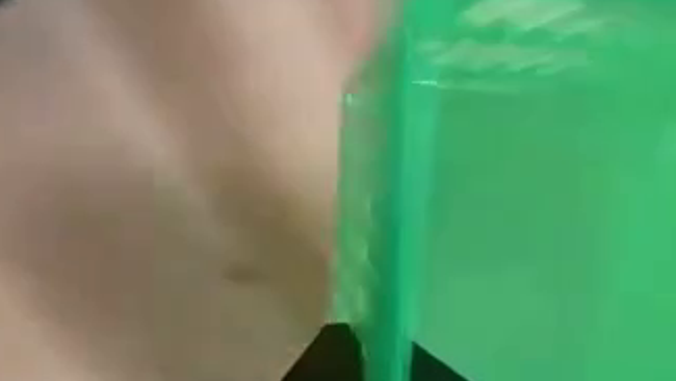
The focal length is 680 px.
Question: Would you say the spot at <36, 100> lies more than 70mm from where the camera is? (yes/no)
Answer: Yes.

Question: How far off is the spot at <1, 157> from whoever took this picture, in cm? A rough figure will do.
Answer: 13cm.

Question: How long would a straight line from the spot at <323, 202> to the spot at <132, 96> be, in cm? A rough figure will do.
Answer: 5cm.

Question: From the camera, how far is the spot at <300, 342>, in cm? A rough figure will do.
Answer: 16cm.

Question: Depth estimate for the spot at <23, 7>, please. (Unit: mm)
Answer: 128mm.

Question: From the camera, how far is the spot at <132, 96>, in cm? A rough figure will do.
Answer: 14cm.

